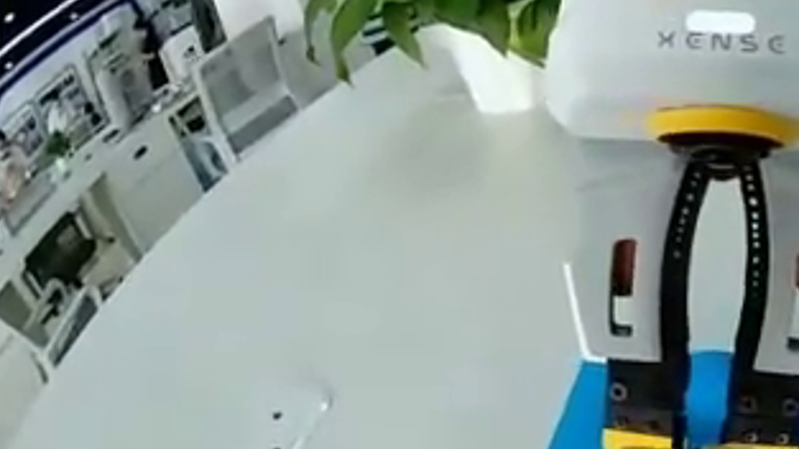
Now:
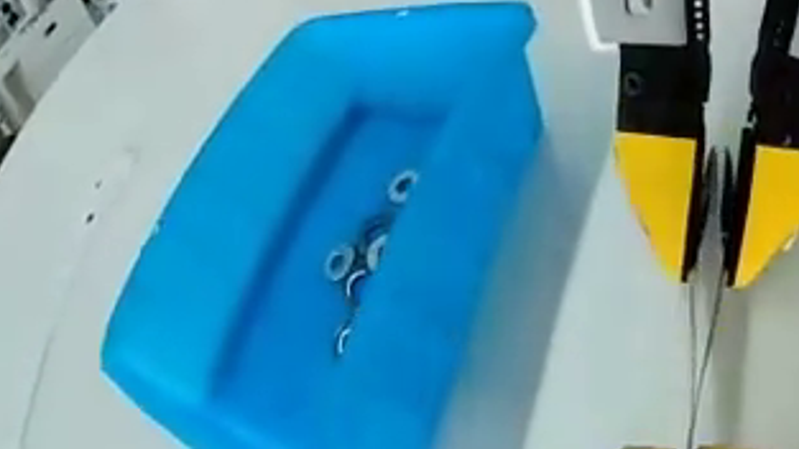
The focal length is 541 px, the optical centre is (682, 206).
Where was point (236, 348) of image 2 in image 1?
out of view
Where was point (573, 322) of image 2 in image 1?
out of view
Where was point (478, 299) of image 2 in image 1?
out of view
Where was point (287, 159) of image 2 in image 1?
out of view
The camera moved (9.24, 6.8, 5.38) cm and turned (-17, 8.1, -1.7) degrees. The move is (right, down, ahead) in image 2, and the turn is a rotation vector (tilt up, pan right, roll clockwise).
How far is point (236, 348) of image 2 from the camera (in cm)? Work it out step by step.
In image 1: out of view, so can't triangulate
Depth ≈ 14.6 cm
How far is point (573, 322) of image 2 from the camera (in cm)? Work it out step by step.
In image 1: out of view, so can't triangulate
Depth ≈ 15.8 cm
